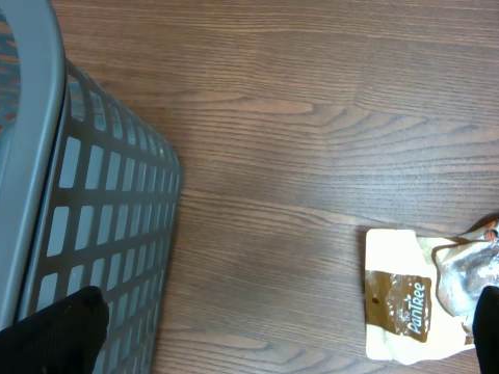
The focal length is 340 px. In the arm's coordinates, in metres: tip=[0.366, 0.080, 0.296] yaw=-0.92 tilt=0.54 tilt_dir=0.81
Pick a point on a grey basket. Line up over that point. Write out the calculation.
Grey basket: pixel (60, 172)
Where the gripper would land: (296, 236)
Offset right in the picture ≈ -0.111 m
Offset up in the picture ≈ 0.046 m
Picture right, in the arm's axes = (cos(yaw), sin(yaw)) = (cos(-0.92), sin(-0.92)) = (0.606, -0.796)
Picture up, in the arm's axes = (-sin(yaw), cos(yaw)) = (0.796, 0.606)
Move = offset right × picture right + offset up × picture up = -0.111 × (0.606, -0.796) + 0.046 × (0.796, 0.606) = (-0.031, 0.116) m
Target = tip + move = (0.366, 0.080) + (-0.031, 0.116) = (0.335, 0.196) m
Distance to move = √((-0.031)² + 0.116²) = 0.120 m
Lined up already (within 0.02 m)? 0.120 ≥ 0.02, so no
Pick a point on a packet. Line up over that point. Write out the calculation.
Packet: pixel (428, 273)
Where the gripper would land: (296, 236)
Offset right in the picture ≈ 0.142 m
Offset up in the picture ≈ -0.036 m
Picture right, in the arm's axes = (cos(yaw), sin(yaw)) = (cos(-0.92), sin(-0.92)) = (0.606, -0.796)
Picture up, in the arm's axes = (-sin(yaw), cos(yaw)) = (0.796, 0.606)
Move = offset right × picture right + offset up × picture up = 0.142 × (0.606, -0.796) + (-0.036) × (0.796, 0.606) = (0.057, -0.135) m
Target = tip + move = (0.366, 0.080) + (0.057, -0.135) = (0.423, -0.055) m
Distance to move = √(0.057² + (-0.135)²) = 0.147 m
Lined up already (within 0.02 m)? 0.147 ≥ 0.02, so no
